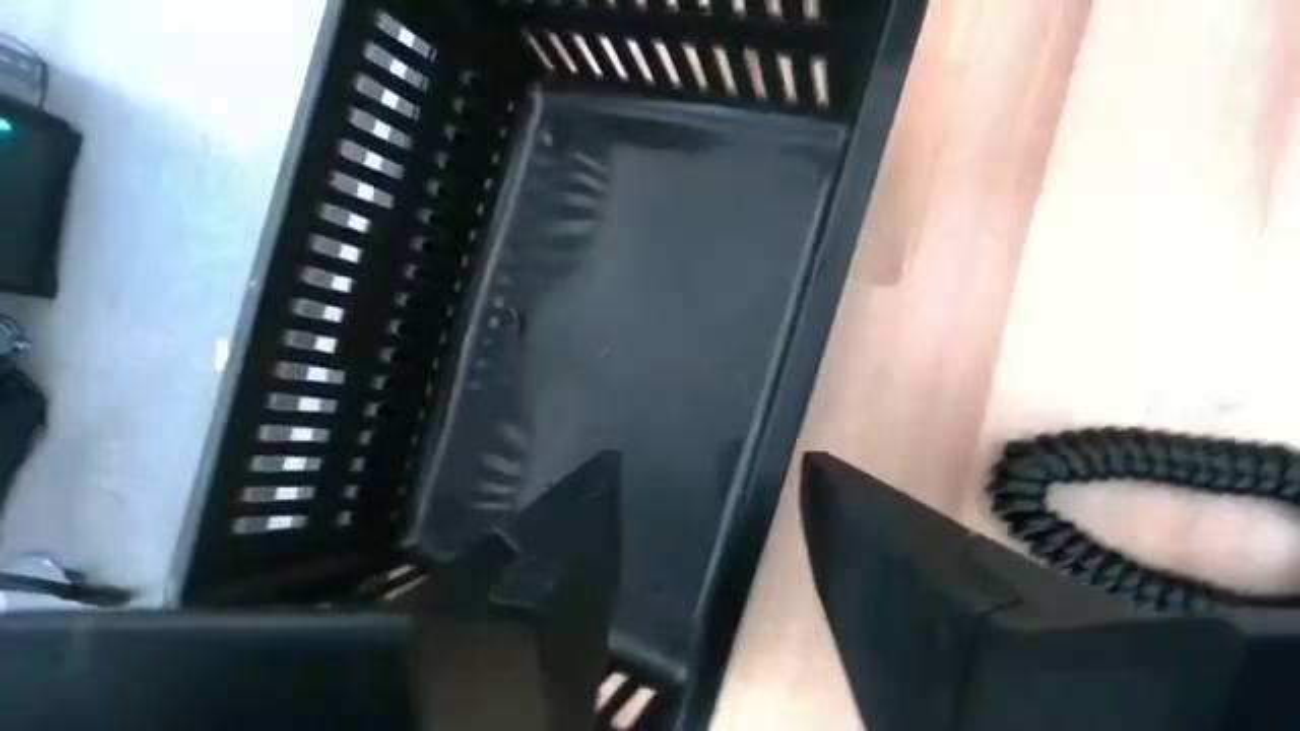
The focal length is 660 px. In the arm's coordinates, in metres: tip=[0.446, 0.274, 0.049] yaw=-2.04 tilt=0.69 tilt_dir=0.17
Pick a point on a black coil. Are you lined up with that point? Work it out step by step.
Black coil: at (1211, 466)
Where the gripper would land if it went straight down: (783, 487)
Error right in the picture ≈ 0.076 m
Error up in the picture ≈ 0.004 m
Picture right, in the arm's axes = (cos(yaw), sin(yaw)) = (cos(-2.04), sin(-2.04)) = (-0.452, -0.892)
Picture up, in the arm's axes = (-sin(yaw), cos(yaw)) = (0.892, -0.452)
Move = error right * picture right + error up * picture up = 0.076 * (-0.452, -0.892) + 0.004 * (0.892, -0.452) = (-0.031, -0.070) m
New position = tip + move = (0.446, 0.274) + (-0.031, -0.070) = (0.415, 0.204) m
Length of the move = sqrt((-0.031)^2 + (-0.070)^2) = 0.077 m
Lined up (within 0.02 m)? 0.077 >= 0.02, so no
